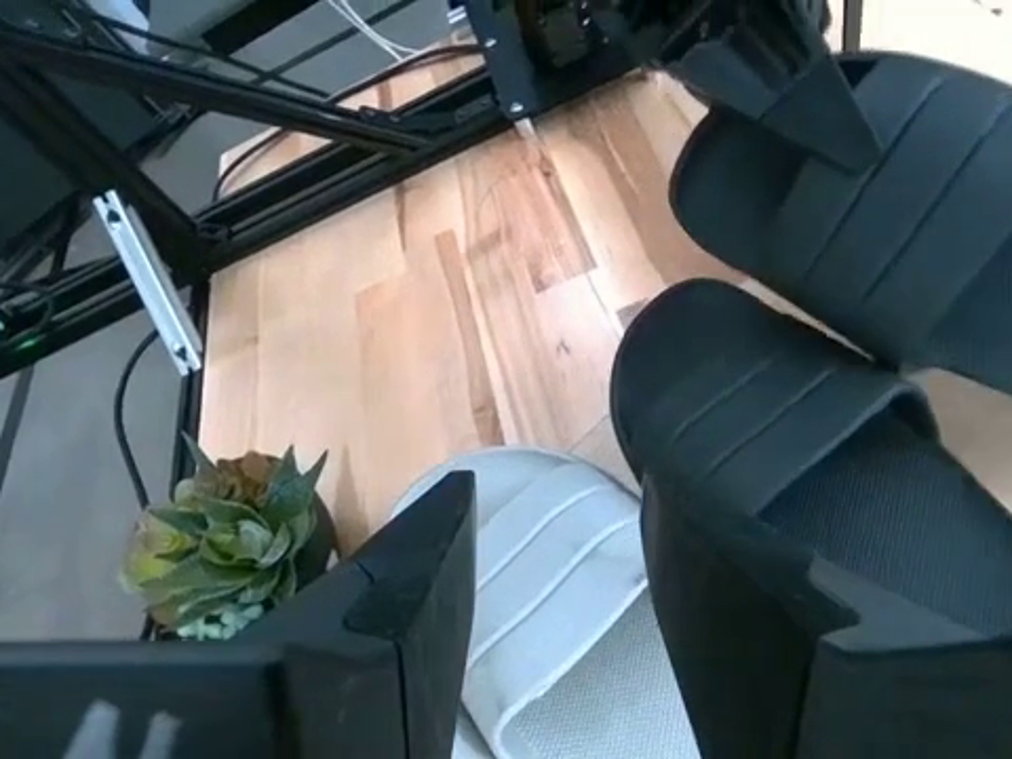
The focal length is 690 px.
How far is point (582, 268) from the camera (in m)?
0.451
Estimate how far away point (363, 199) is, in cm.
58.4
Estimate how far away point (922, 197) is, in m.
0.231
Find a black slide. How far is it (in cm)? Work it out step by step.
Pixel: (968, 254)
Edge pixels: (900, 366), (994, 81)
Size in pixels = sqrt((994 - 900)^2 + (366 - 81)^2) = 300 px
True size ≈ 9.8 cm
Distance from the camera = focal length * true size / size in pixels = 690 * 9.8 / 300 = 22.5 cm
